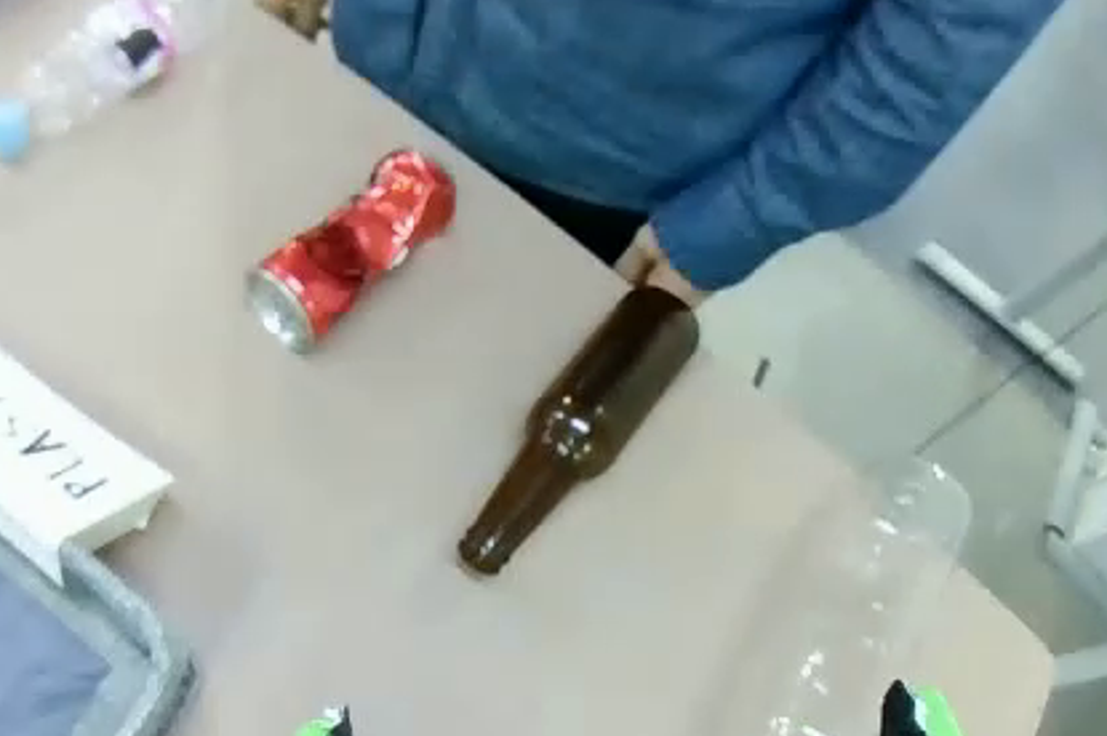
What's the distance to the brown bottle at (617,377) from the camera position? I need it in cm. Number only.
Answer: 50.4
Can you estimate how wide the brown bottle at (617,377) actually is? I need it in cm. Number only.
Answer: 4.8
